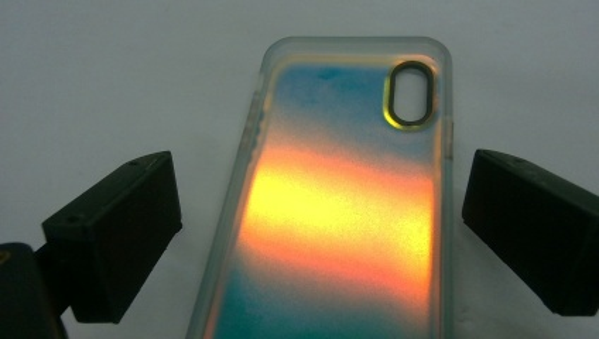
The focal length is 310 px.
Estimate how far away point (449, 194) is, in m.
0.105
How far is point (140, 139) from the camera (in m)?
0.133
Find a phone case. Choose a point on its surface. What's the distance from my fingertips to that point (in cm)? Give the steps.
Where the fingertips would meet: at (323, 187), depth ≈ 11.2 cm
Phone case: at (327, 269), depth ≈ 10.0 cm
Forward = object depth − fingertip depth = 10.0 − 11.2 = -1.2 cm
Right of the fingertips ≈ 0.0 cm
Down from the fingertips ≈ 2.6 cm
Distance = √(forward² + right² + down²) = √((-1.2)² + 0.0² + 2.6²) = 2.9 cm
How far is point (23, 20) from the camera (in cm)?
17.9
